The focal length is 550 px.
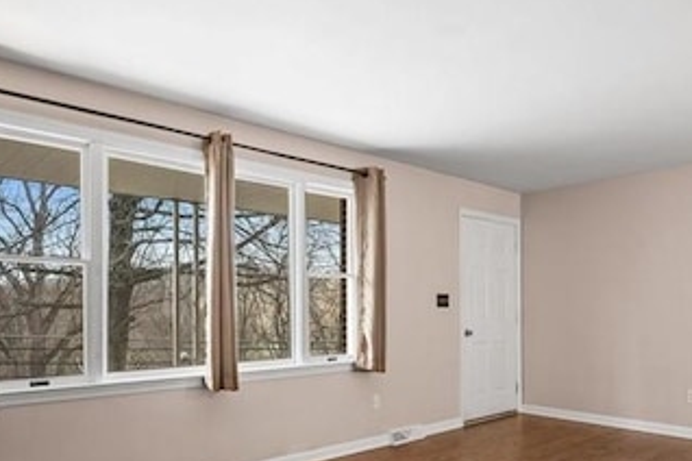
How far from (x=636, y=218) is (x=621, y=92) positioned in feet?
7.53

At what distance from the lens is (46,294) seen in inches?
132

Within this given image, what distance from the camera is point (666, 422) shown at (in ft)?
15.2

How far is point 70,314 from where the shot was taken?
11.1 feet

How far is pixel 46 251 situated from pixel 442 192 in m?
3.40

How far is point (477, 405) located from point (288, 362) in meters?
2.36

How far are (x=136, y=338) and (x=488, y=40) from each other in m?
2.70

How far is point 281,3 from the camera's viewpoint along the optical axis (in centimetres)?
261

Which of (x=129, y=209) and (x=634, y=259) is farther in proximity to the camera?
(x=634, y=259)

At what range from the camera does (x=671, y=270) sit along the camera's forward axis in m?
4.85

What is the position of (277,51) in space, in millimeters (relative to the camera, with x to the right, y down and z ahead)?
(-323, -893, 3068)

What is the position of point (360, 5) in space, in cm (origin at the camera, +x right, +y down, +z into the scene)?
(9, -96, 259)

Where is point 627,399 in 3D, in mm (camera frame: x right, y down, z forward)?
(2800, 1665, 4971)

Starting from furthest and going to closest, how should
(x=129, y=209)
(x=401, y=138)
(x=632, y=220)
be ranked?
(x=632, y=220)
(x=401, y=138)
(x=129, y=209)

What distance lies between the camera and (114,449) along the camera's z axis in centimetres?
330

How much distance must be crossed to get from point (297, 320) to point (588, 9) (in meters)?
2.84

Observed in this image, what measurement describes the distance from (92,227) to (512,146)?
10.1 feet

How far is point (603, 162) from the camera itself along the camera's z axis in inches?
192

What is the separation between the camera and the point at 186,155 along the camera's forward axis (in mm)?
3862

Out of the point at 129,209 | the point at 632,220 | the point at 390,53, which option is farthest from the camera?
the point at 632,220

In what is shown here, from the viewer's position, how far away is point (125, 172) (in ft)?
12.2

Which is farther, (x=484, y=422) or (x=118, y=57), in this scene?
(x=484, y=422)

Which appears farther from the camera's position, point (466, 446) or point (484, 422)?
point (484, 422)
